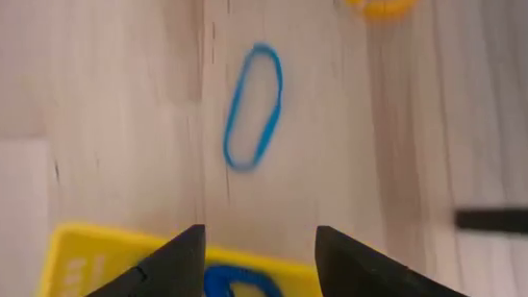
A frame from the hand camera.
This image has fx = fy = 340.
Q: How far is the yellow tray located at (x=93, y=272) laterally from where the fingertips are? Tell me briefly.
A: For the yellow tray located at (x=93, y=272): 8.4 cm to the left.
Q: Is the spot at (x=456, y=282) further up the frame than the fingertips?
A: No.
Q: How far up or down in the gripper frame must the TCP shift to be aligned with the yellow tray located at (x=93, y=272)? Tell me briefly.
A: The yellow tray located at (x=93, y=272) is 5.0 cm down.
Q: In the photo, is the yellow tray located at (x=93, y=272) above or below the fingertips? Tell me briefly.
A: The yellow tray located at (x=93, y=272) appears below the fingertips in the photo.
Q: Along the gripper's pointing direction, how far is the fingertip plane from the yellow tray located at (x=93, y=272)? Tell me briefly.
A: 5.0 cm along the approach axis.
